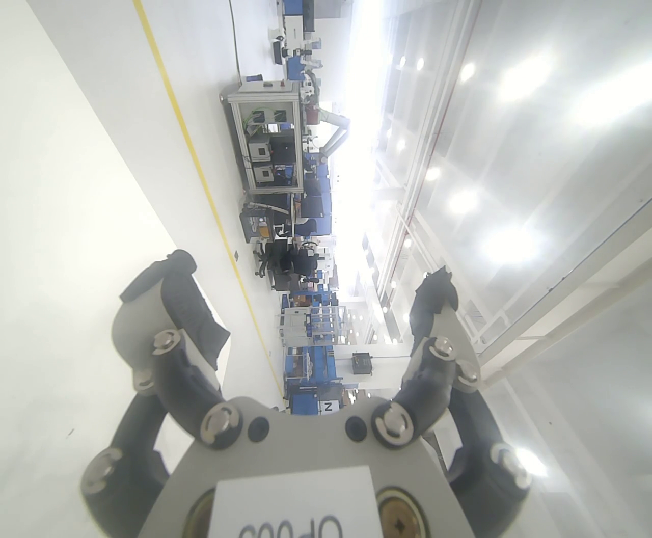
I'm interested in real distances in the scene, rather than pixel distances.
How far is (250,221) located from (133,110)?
1.834 m

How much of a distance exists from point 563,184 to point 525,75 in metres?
1.704

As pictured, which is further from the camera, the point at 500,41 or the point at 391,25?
the point at 391,25

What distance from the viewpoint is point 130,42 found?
1310 millimetres

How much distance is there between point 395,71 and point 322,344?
6.953 metres

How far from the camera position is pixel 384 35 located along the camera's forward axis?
501.7cm

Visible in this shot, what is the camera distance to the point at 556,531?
10.296 feet

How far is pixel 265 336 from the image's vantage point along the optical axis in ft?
13.974

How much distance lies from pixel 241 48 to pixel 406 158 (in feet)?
14.687

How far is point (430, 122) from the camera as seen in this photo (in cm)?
491.4

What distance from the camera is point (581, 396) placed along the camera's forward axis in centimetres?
312.3

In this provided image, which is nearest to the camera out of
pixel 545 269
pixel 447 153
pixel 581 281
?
pixel 581 281

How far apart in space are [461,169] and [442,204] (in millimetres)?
809

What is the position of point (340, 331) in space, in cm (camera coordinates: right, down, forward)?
(75.0, 181.7, 641.7)

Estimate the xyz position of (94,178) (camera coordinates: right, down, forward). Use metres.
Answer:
(-0.346, -0.141, 0.360)

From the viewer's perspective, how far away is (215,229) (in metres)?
2.318

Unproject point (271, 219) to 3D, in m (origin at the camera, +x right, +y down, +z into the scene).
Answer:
(-0.602, -0.674, 3.220)

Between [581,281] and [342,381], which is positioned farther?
[342,381]

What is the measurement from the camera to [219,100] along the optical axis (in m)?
2.474

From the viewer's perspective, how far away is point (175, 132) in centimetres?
171.1

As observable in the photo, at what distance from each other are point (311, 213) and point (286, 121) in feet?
4.023

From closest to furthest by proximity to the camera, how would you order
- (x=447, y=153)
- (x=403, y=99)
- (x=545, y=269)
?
(x=545, y=269), (x=447, y=153), (x=403, y=99)

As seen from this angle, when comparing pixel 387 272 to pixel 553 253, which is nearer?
pixel 553 253
